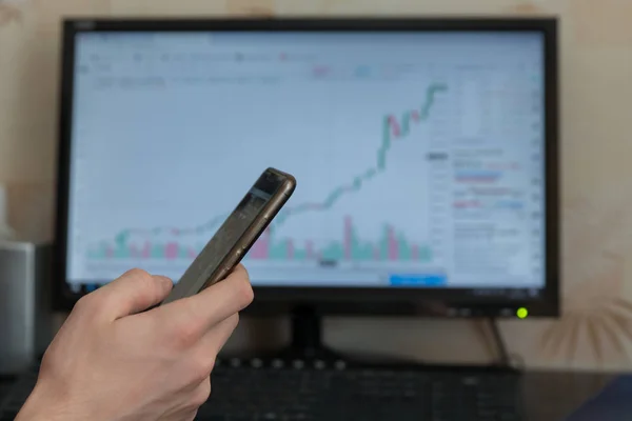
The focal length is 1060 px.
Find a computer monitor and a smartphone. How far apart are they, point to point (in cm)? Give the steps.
Computer monitor: pixel (350, 144), depth ≈ 100.7 cm
Smartphone: pixel (236, 234), depth ≈ 75.0 cm
Gap in the image plane ≈ 12.0 cm
Depth gap = 100.7 − 75.0 = 25.7 cm
Total distance = √(gap in the image plane² + depth gap²) = √(12.0² + 25.7²) = 28.4 cm
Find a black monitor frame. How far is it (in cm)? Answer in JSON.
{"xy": [344, 295], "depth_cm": 100.0}
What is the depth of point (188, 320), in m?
0.70
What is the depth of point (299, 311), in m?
1.02
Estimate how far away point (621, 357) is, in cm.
104.6
